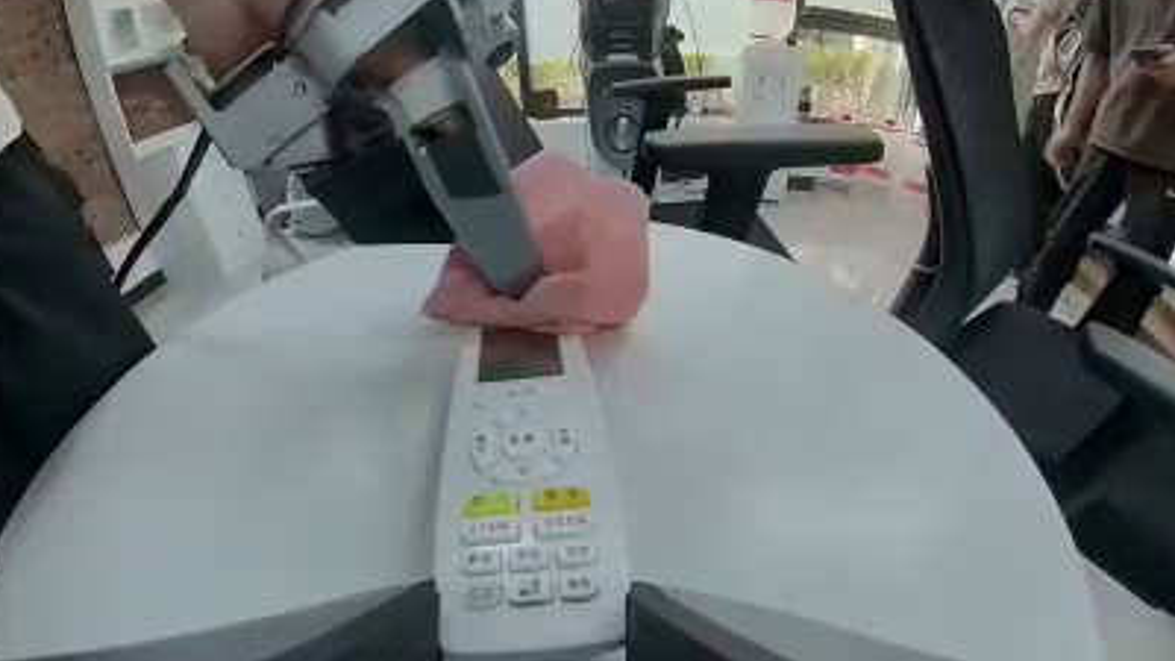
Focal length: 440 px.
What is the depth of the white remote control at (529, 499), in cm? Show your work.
Physical size ≈ 5.1 cm
Endpoints: (439, 499), (615, 499)
Size in the image = 615 − 439 = 176 px
Distance = focal length × physical size / size in the image = 440 × 5.1 / 176 = 12.8 cm
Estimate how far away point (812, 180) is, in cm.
231.1
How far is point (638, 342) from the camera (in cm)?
21.1
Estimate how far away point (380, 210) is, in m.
0.213
